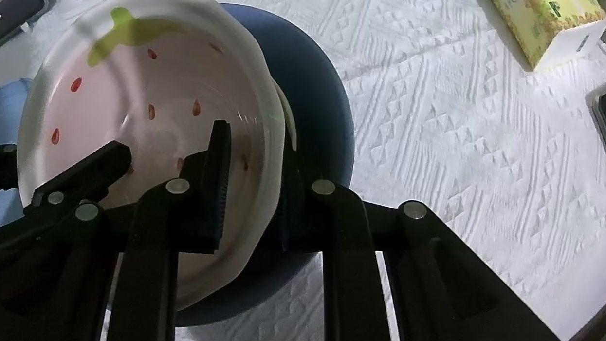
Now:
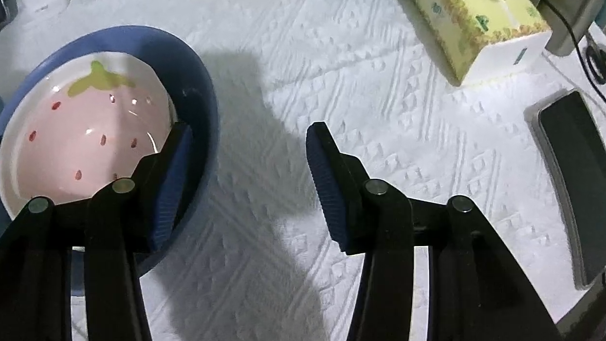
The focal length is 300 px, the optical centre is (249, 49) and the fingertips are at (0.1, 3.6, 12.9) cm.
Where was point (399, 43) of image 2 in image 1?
[474, 27]
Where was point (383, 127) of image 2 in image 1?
[470, 111]
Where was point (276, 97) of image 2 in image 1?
[363, 82]
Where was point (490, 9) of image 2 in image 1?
out of view
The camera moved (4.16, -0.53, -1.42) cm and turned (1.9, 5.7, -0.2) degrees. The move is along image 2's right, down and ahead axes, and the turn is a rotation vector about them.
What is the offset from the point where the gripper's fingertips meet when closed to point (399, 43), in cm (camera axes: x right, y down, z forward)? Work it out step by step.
Match in image 1: (474, 27)
Lens distortion: too large to triangulate
Depth ≈ 23.4 cm
Right of the camera ≈ 12.9 cm
Down from the camera ≈ -0.5 cm
From the fingertips = (right, down, depth) - fingertips = (12.9, -0.5, 23.4) - (0.1, 3.6, 12.9) = (12.8, -4.1, 10.5) cm
Between the fingers? no
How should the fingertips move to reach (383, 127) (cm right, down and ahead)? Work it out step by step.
Match in image 1: (470, 111)
Lens distortion: too large to triangulate
Depth ≈ 18.9 cm
Right of the camera ≈ 9.3 cm
Down from the camera ≈ 5.4 cm
From the fingertips = (right, down, depth) - fingertips = (9.3, 5.4, 18.9) - (0.1, 3.6, 12.9) = (9.2, 1.8, 6.0) cm
Between the fingers? no
